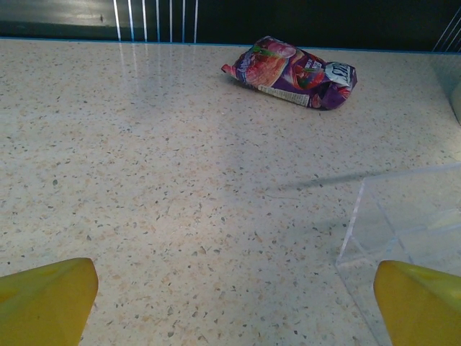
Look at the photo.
left/right + up/down from the gripper's centerline to the purple snack packet Right 60 millimeters, then up 32 millimeters.
Distance the end effector must still advance to draw level with the purple snack packet? 249 millimeters.
